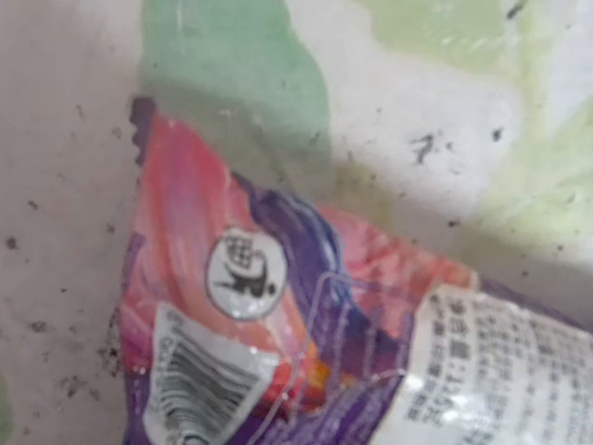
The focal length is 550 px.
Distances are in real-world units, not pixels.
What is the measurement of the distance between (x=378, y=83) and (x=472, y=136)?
0.024m

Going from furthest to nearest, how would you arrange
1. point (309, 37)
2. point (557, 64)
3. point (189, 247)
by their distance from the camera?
point (557, 64), point (309, 37), point (189, 247)

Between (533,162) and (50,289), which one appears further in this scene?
(533,162)

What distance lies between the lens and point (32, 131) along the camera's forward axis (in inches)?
3.40

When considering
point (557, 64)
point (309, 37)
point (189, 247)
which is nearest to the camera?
point (189, 247)

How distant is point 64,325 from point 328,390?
4.8 centimetres

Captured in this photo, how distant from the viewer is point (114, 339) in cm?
9.9

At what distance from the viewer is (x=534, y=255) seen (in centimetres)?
13.5

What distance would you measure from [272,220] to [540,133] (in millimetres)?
72

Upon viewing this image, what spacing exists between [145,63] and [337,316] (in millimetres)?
51

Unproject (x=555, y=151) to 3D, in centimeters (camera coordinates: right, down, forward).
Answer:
(5.4, -1.4, 13.2)

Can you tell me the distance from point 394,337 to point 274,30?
54mm

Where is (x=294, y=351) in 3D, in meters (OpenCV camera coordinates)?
(-0.001, 0.018, 0.084)

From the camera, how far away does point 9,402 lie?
3.64 inches

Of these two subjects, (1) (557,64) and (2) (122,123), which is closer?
(2) (122,123)

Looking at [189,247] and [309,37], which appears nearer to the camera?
[189,247]

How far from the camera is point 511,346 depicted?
0.101 m

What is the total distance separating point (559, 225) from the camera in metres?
0.137

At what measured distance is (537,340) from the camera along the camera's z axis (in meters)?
0.105

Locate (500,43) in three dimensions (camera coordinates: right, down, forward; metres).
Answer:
(0.039, -0.033, 0.121)

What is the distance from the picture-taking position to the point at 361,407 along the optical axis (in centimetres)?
8.8

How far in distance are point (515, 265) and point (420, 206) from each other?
0.096 feet

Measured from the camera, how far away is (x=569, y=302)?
143 mm
